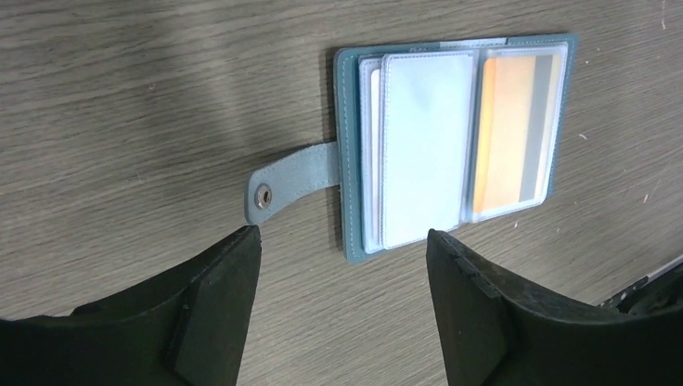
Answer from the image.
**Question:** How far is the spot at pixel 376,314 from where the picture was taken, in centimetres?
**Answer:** The camera is 24.1 centimetres from the spot at pixel 376,314.

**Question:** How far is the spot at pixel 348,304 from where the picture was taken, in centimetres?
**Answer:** The camera is 22.8 centimetres from the spot at pixel 348,304.

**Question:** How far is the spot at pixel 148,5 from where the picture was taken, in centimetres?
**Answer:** The camera is 13.8 centimetres from the spot at pixel 148,5.

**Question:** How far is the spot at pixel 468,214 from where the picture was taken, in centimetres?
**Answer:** The camera is 22.7 centimetres from the spot at pixel 468,214.

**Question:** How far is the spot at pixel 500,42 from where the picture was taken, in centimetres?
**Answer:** The camera is 20.6 centimetres from the spot at pixel 500,42.

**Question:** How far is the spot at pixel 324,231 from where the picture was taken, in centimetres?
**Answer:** The camera is 20.3 centimetres from the spot at pixel 324,231.

